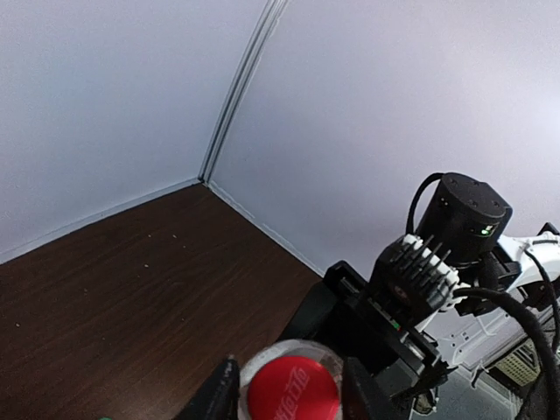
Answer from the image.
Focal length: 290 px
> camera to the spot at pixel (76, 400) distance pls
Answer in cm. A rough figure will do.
Close to 29 cm.
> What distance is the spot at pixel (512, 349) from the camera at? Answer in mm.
I'd estimate 588 mm.
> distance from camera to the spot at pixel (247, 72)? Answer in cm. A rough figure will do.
About 71 cm from the camera.
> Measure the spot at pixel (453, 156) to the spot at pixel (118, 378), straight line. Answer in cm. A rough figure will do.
About 75 cm, straight-line.
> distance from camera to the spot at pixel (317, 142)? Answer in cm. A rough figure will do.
Somewhere near 71 cm.
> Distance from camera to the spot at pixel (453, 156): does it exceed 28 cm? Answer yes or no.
yes
